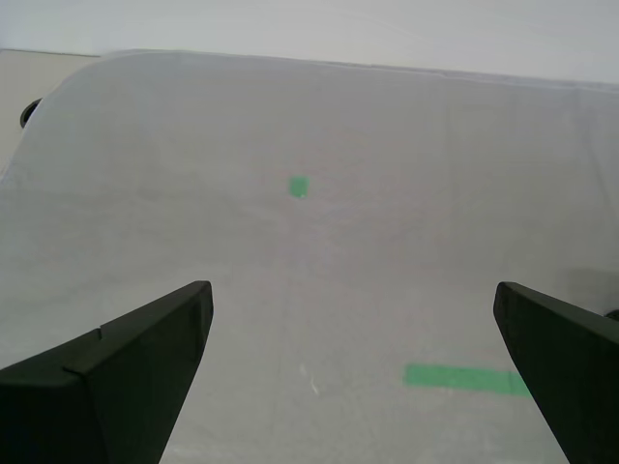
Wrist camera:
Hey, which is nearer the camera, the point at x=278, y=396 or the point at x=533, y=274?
Pretty sure it's the point at x=278, y=396.
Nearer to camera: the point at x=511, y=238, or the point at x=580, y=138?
The point at x=511, y=238, by the look of it.
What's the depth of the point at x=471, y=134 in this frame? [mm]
Estimated at 457 mm.
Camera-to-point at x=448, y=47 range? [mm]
It's about 494 mm away.
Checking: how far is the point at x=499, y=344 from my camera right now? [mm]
Its depth is about 342 mm.
